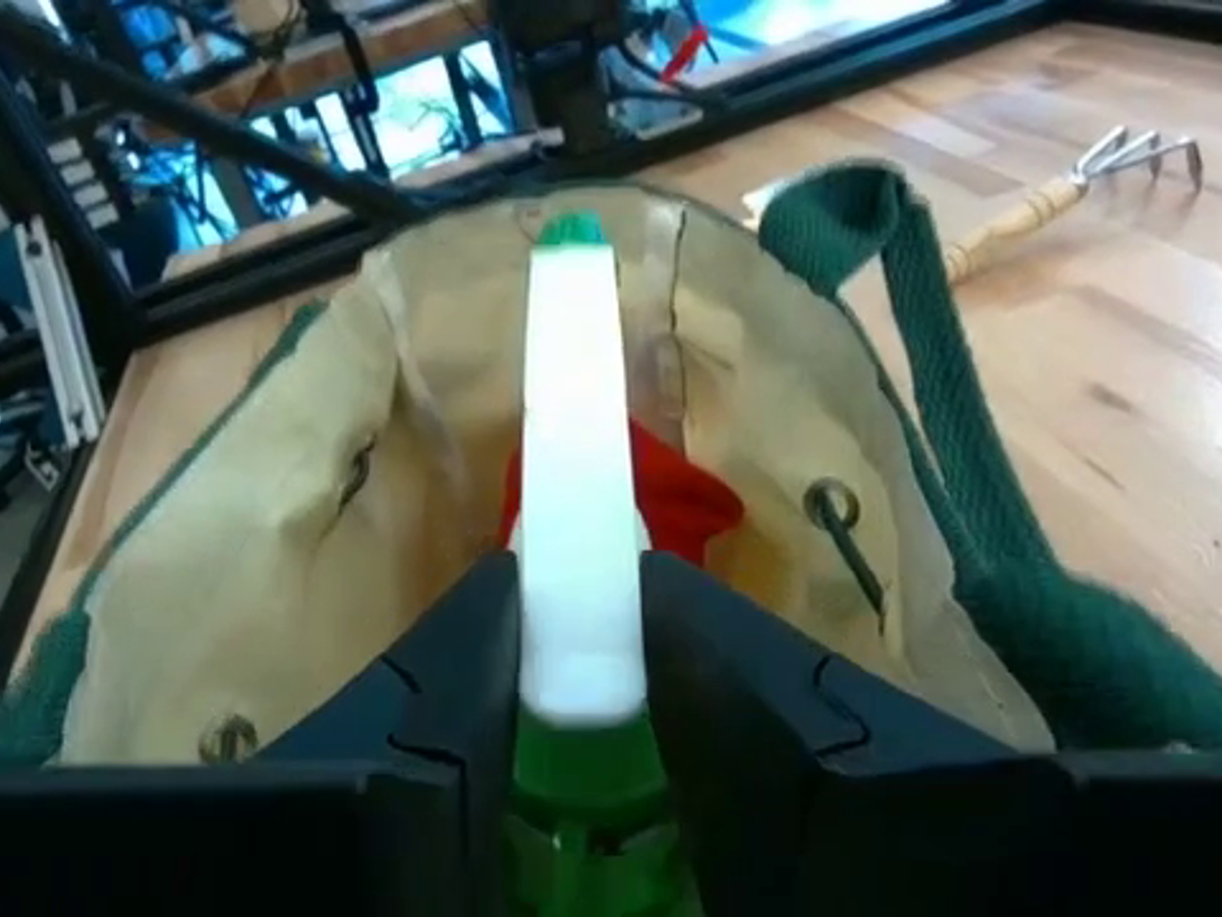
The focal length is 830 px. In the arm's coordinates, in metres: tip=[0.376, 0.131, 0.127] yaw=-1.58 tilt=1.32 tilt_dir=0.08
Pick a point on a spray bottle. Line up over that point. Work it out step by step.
Spray bottle: at (571, 444)
Going straight down, the gripper lands at: (595, 590)
Gap right in the image ≈ 0.002 m
Gap up in the image ≈ 0.017 m
Image right, in the arm's axes = (cos(yaw), sin(yaw)) = (cos(-1.58), sin(-1.58)) = (-0.009, -1.000)
Image up, in the arm's axes = (-sin(yaw), cos(yaw)) = (1.000, -0.009)
Move = gap right × image right + gap up × image up = 0.002 × (-0.009, -1.000) + 0.017 × (1.000, -0.009) = (0.017, -0.002) m
Goal = tip + move = (0.376, 0.131) + (0.017, -0.002) = (0.393, 0.129) m
Length of the move = √(0.017² + (-0.002)²) = 0.017 m
Lined up before the move (within 0.02 m)? 0.017 < 0.02, so yes
